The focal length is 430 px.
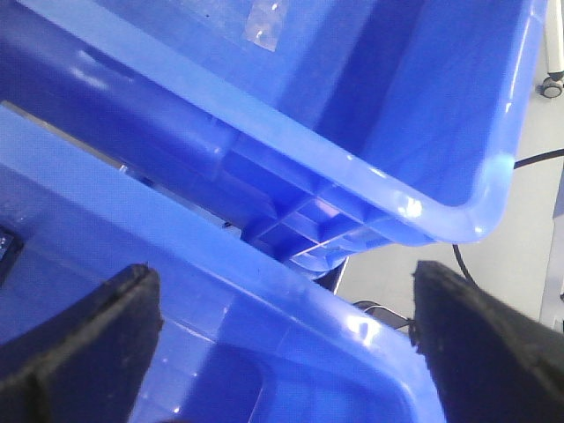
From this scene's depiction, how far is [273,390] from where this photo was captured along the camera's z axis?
0.256 m

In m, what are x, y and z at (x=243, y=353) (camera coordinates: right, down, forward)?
(-0.023, 0.095, 0.258)

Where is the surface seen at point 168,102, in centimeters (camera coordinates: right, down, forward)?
(-4.1, -3.3, 15.7)

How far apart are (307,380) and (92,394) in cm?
14.8

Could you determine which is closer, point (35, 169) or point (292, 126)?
point (35, 169)

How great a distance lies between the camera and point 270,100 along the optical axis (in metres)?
0.337

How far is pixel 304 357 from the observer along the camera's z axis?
178mm

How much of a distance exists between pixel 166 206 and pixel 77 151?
0.099 ft

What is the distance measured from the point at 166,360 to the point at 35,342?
0.658ft

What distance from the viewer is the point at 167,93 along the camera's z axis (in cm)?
15.6

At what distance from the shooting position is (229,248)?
13.4cm

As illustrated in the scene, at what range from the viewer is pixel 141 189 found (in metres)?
0.131

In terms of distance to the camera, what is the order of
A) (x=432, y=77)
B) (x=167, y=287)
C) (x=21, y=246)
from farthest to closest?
1. (x=432, y=77)
2. (x=21, y=246)
3. (x=167, y=287)

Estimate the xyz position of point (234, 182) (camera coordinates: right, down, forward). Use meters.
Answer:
(-0.024, -0.006, 0.219)

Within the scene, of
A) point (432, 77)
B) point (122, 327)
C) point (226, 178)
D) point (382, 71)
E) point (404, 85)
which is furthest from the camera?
point (382, 71)

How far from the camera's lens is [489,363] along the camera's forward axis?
3.26 inches

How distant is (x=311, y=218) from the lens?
8.80 inches

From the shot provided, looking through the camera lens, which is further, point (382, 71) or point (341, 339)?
point (382, 71)

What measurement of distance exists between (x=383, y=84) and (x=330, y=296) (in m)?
0.271

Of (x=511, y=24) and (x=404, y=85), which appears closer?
(x=511, y=24)

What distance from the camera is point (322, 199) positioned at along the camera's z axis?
18.0 cm

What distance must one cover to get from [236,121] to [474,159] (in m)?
0.107

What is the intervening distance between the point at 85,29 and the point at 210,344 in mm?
191
